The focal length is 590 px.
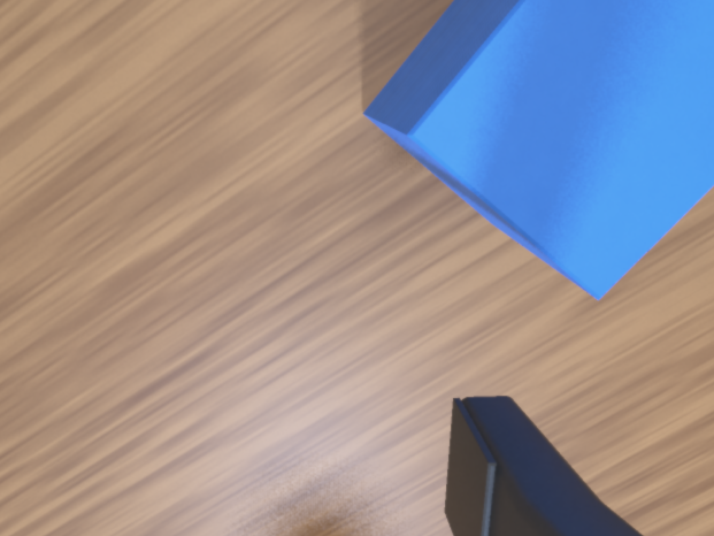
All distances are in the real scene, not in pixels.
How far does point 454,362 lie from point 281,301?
0.05 meters

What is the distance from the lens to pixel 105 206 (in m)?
0.14

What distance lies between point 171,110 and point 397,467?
4.63 inches

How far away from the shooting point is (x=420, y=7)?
0.449 ft

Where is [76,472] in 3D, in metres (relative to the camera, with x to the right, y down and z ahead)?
(-0.081, 0.059, 0.164)

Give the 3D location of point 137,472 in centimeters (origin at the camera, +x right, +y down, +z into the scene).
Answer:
(-6.4, 5.9, 16.6)

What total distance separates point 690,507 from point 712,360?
1.99 inches

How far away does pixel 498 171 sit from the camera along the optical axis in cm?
9.4

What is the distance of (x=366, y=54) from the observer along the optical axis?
0.14 m

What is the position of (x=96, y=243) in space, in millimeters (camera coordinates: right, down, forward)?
(-66, -6, 145)

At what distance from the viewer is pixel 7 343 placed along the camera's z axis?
150 millimetres

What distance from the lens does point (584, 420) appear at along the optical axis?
0.18 m

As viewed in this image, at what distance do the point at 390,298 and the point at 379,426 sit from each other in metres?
0.04

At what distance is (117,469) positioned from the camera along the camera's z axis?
16.5 centimetres

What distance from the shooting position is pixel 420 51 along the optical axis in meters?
0.13

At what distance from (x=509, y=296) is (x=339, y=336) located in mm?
47

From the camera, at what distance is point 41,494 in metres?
0.17
